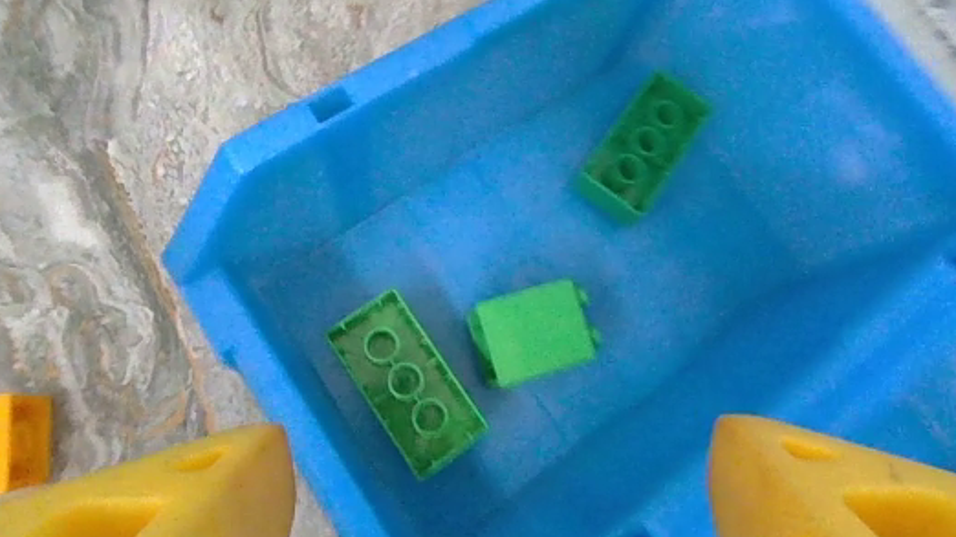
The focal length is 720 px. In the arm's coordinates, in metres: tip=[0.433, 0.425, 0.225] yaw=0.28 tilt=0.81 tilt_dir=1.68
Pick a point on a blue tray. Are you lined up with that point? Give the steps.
Blue tray: pixel (836, 228)
Going straight down, the gripper lands at: (417, 451)
Offset right in the picture ≈ 0.164 m
Offset up in the picture ≈ 0.082 m
Picture right, in the arm's axes = (cos(yaw), sin(yaw)) = (cos(0.28), sin(0.28)) = (0.961, 0.276)
Picture up, in the arm's axes = (-sin(yaw), cos(yaw)) = (-0.276, 0.961)
Move = offset right · picture right + offset up · picture up = 0.164 · (0.961, 0.276) + 0.082 · (-0.276, 0.961) = (0.135, 0.124) m
New position = tip + move = (0.433, 0.425) + (0.135, 0.124) = (0.568, 0.549) m
Length of the move = √(0.135² + 0.124²) = 0.183 m
Lined up (within 0.02 m)? 0.183 ≥ 0.02, so no
